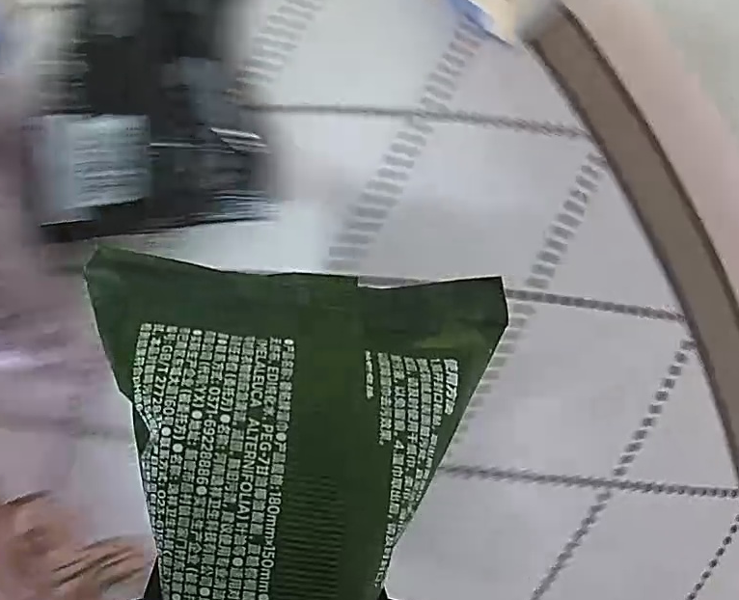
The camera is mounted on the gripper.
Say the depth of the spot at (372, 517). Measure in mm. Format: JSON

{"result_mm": 79}

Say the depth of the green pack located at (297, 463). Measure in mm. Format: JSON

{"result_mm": 77}

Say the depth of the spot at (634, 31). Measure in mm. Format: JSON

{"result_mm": 144}

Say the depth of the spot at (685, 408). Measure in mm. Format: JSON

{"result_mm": 137}

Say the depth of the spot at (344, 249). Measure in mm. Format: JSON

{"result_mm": 143}

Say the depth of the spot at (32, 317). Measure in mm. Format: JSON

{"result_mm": 146}

